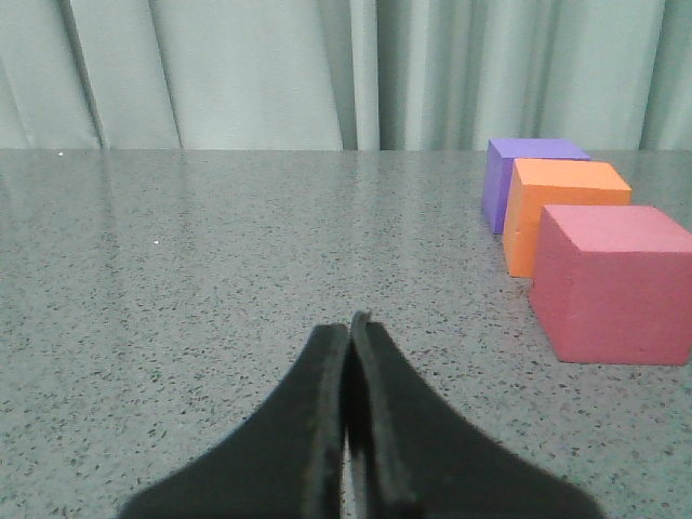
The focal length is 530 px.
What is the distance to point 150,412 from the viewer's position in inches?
8.89

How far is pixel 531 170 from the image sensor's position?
13.33 inches

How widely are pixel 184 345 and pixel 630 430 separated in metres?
0.20

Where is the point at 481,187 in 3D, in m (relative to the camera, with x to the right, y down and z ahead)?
(0.128, -0.045, 0.504)

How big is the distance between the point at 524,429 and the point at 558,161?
20.3 centimetres

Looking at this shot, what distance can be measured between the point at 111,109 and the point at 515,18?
1.550ft

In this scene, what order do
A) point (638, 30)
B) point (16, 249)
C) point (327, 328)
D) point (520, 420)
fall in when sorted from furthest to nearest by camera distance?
point (638, 30)
point (16, 249)
point (520, 420)
point (327, 328)

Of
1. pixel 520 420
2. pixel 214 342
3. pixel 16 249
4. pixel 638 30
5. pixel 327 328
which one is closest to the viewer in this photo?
pixel 327 328

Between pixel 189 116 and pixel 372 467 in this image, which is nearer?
pixel 372 467

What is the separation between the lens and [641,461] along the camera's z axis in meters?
0.20

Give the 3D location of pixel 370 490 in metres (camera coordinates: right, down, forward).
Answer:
(0.003, 0.037, 0.078)

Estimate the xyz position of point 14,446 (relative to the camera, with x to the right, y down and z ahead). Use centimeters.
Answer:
(-13.0, 8.3, 20.9)

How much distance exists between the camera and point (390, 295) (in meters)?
0.32

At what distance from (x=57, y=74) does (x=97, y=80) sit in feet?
0.15

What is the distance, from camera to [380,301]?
1.015 ft

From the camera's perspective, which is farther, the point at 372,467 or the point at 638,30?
the point at 638,30

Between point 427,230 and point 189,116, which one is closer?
point 427,230

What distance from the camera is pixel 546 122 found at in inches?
25.83

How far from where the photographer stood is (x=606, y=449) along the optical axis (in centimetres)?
20.6

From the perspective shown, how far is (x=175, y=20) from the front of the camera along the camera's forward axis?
60.0 cm

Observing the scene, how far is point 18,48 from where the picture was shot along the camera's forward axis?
59.9 centimetres

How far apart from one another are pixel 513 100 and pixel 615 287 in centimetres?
43.4

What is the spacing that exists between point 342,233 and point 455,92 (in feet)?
1.07
